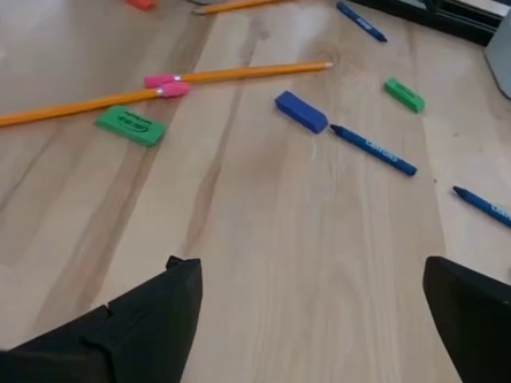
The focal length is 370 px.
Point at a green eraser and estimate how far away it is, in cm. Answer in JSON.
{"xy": [120, 121], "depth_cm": 27.4}
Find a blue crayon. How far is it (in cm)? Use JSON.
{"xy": [471, 197], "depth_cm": 32.8}
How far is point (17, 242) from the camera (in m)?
0.213
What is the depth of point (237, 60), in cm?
36.3
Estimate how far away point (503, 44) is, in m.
0.468
